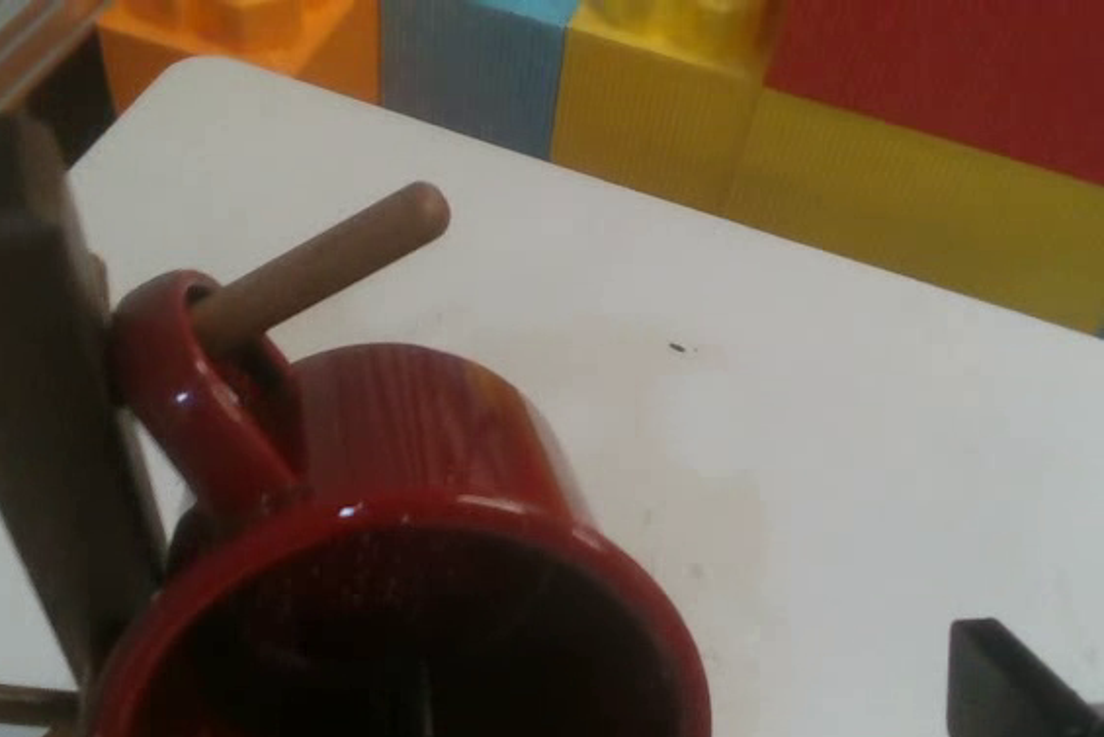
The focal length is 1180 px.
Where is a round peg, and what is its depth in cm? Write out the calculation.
Position in the image: (333, 253)
Edges: (198, 335), (445, 200)
Apparent span = √((445 - 198)² + (335 - 200)²) = 281 px
Actual span ≈ 4.5 cm
Depth = focal length × actual span / apparent span = 1180 × 4.5 / 281 = 18.9 cm
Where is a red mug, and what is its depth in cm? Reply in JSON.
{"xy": [442, 589], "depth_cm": 23.6}
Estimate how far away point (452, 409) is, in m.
0.204
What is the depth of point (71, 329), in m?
0.173
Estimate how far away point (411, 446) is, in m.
0.188
